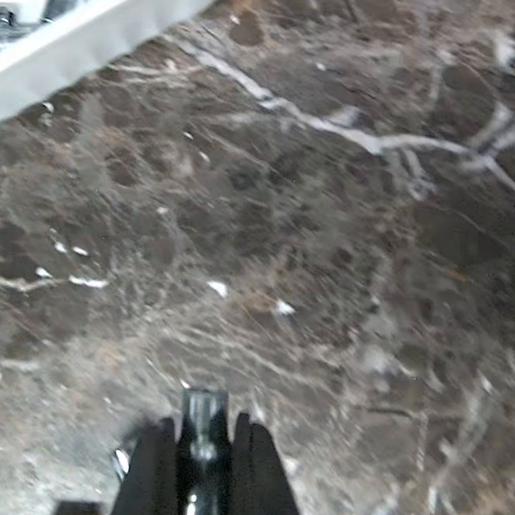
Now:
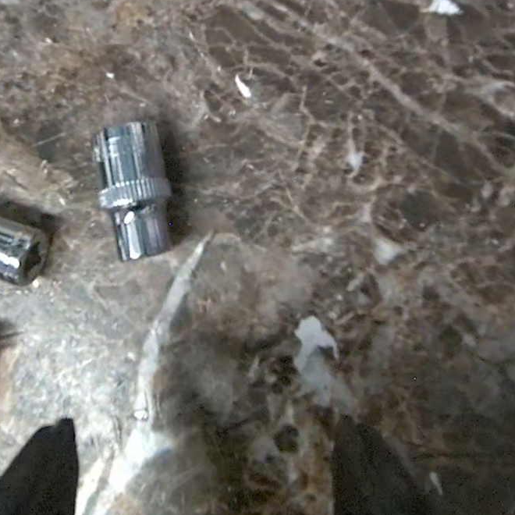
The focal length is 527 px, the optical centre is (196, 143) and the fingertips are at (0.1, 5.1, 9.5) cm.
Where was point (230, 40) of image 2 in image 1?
[173, 359]
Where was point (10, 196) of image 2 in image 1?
[65, 498]
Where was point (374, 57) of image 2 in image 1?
[255, 348]
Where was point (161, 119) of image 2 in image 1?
[145, 420]
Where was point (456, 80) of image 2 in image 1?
[302, 351]
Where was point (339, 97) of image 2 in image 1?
[242, 378]
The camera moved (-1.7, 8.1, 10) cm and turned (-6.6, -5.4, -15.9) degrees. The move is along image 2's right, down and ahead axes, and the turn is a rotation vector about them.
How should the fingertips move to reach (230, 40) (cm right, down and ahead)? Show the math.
In image 1: (173, 359)
Lens distortion: small, but non-square pixels can throw off triangulation
Depth ≈ 13.4 cm
Right of the camera ≈ 0.9 cm
Down from the camera ≈ -2.4 cm
Offset = (right, down, depth) − fingertips = (0.9, -2.4, 13.4) − (0.1, 5.1, 9.5) = (0.8, -7.5, 3.9) cm
Would closing now pinch that exact spot? no
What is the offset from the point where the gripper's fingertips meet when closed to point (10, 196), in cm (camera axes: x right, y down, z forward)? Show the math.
In image 1: (65, 498)
Lens distortion: small, but non-square pixels can throw off triangulation
Depth ≈ 13.8 cm
Right of the camera = (x − centre x) × depth / focal length = (10 − 196) × 13.8 / 527 = -4.9 cm
Down from the camera = (y − centre y) × depth / focal length = (196 − 143) × 13.8 / 527 = 1.4 cm
Offset = (right, down, depth) − fingertips = (-4.9, 1.4, 13.8) − (0.1, 5.1, 9.5) = (-5.0, -3.7, 4.3) cm
Would closing now pinch that exact spot? no
